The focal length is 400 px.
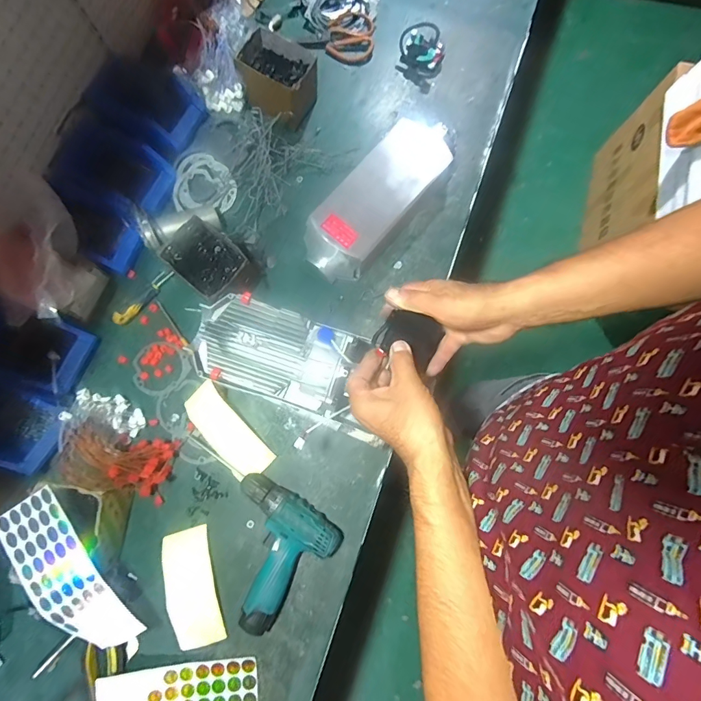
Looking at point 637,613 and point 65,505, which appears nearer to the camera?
point 637,613

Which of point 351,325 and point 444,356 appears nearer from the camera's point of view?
point 444,356

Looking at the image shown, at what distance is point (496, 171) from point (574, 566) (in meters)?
1.615

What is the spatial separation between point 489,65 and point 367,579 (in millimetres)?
1599

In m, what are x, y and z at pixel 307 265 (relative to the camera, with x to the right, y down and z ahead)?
(-0.084, -0.165, 0.769)

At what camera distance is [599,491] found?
23.7 cm

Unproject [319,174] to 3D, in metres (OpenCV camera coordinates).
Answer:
(-0.063, -0.359, 0.806)

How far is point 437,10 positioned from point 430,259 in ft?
1.914

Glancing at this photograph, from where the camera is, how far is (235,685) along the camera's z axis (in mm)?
641

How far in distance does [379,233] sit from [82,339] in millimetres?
561

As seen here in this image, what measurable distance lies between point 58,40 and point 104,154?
0.572 feet

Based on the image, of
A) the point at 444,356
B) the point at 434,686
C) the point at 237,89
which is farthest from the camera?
the point at 237,89

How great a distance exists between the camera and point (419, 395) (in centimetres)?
38.7

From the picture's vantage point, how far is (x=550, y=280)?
0.374 m

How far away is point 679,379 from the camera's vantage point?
0.724 feet

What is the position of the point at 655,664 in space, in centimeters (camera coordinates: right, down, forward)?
(13.1, 13.5, 17.0)

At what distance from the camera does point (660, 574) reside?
0.597ft

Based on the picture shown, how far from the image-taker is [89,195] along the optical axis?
71.4cm

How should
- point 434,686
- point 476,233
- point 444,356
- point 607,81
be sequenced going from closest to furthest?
1. point 434,686
2. point 444,356
3. point 476,233
4. point 607,81

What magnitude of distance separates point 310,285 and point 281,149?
27.9 centimetres

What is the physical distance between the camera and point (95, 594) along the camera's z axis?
22.88 inches

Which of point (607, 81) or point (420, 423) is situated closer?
point (420, 423)

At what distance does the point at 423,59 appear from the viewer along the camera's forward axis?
83.3 cm
